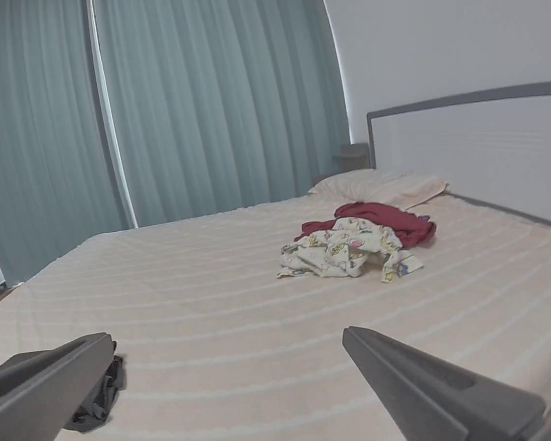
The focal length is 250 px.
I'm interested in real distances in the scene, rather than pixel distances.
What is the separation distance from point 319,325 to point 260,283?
232 mm

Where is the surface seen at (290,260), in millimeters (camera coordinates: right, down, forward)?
(46, 115, 743)

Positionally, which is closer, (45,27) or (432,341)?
(432,341)

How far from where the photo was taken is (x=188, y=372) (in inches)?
16.04

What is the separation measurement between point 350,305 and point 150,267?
0.711 meters

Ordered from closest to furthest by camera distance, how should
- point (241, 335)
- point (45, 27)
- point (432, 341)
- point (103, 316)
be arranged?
point (432, 341) < point (241, 335) < point (103, 316) < point (45, 27)

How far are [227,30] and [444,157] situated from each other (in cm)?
161.6

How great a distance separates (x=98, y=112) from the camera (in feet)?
4.826

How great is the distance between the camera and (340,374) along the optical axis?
387 millimetres

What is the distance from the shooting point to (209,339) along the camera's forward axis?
1.629 ft

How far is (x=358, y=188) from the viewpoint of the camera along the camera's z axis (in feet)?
4.046

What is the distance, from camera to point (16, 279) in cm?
159.2

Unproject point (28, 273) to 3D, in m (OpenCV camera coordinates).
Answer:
(-2.248, 0.538, 1.613)

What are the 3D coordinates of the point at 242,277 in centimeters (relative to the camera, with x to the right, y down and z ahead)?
(-9.6, 17.1, 73.9)

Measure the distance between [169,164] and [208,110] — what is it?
48.3 centimetres

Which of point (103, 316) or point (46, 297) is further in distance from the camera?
point (46, 297)

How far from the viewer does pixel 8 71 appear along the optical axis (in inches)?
44.06

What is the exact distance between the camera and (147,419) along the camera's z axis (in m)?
0.302

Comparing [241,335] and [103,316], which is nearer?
[241,335]

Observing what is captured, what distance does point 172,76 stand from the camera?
1.532m

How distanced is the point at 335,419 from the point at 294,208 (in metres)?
1.137

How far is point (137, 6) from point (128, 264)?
1.862 m

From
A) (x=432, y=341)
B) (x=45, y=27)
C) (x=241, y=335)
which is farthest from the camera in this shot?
(x=45, y=27)
